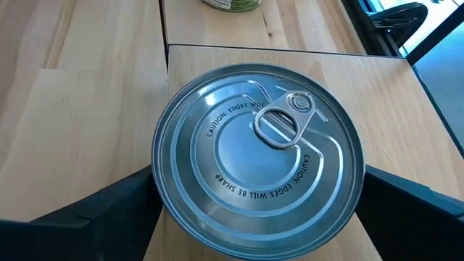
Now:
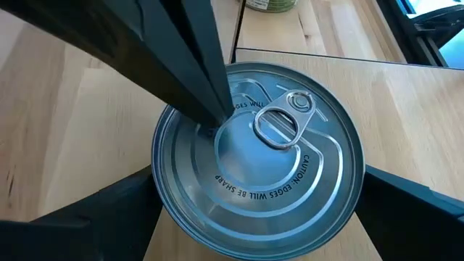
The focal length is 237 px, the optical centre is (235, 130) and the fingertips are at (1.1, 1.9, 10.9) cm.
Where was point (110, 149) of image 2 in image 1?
[65, 149]
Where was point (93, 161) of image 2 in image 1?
[46, 160]
